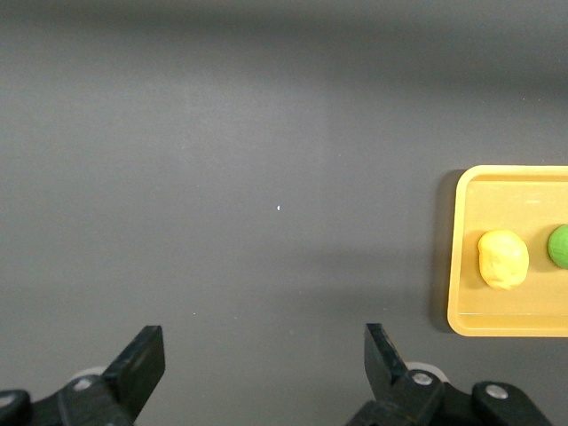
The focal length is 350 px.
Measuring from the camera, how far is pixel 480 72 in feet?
1.691

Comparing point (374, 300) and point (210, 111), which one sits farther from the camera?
point (374, 300)

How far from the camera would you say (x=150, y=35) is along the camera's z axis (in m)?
0.510

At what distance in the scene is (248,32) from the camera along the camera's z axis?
1.672ft

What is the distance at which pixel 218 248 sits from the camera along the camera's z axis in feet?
1.805

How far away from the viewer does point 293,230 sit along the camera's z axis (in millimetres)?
546

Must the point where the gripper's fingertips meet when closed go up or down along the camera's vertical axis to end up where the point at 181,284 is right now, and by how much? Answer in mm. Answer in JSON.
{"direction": "down", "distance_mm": 48}

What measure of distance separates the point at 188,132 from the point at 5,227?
334 millimetres

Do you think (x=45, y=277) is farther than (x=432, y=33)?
Yes

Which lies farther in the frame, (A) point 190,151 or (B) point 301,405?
(B) point 301,405

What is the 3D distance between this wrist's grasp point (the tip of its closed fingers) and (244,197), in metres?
0.391

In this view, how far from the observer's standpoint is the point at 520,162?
0.532m

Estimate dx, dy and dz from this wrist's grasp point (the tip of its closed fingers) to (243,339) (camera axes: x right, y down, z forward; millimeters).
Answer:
(-61, 141, 405)

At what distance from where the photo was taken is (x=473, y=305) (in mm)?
554

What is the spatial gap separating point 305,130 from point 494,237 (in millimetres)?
326

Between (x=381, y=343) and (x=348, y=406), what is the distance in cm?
53.5

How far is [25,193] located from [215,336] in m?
0.378

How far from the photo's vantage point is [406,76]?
51.7 cm

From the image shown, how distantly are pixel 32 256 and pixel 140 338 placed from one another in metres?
0.546

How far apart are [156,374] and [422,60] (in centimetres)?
54.3

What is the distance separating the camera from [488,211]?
53.5cm

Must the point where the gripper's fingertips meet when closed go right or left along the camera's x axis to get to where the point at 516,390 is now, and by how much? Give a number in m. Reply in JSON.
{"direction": "right", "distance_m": 0.076}

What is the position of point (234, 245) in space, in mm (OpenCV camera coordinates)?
(-83, 46, 549)

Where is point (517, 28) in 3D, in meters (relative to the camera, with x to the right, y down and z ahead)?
(0.344, -0.280, 0.508)

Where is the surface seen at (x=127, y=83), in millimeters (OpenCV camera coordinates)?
(-242, -202, 518)
